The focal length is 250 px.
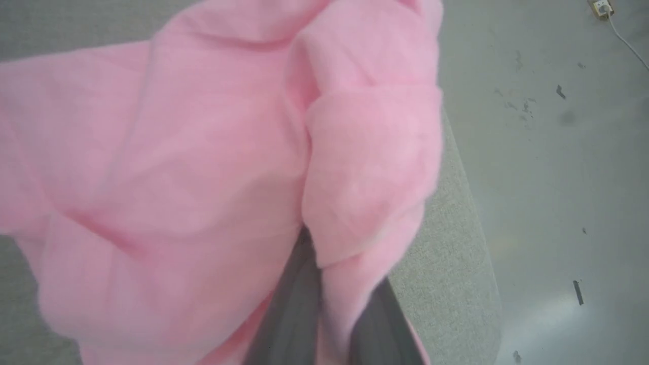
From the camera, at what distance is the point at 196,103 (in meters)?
0.135

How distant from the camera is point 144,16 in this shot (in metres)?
0.145
